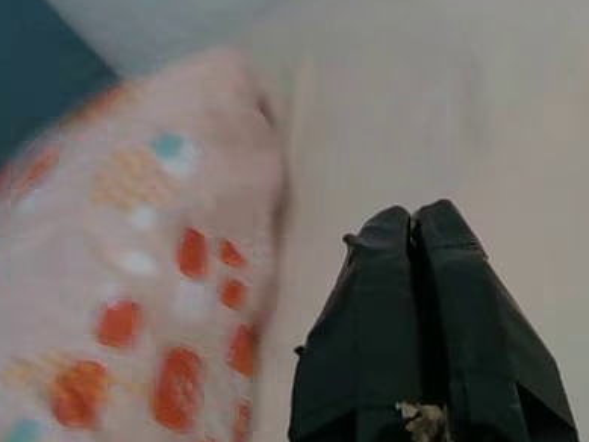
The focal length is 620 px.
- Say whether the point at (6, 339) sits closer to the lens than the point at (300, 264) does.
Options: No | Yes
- Yes
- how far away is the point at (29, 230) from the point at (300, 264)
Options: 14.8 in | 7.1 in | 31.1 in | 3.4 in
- 7.1 in
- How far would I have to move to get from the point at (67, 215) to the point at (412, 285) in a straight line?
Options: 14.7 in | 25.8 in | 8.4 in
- 14.7 in
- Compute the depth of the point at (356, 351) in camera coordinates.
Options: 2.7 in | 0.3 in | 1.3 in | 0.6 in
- 2.7 in
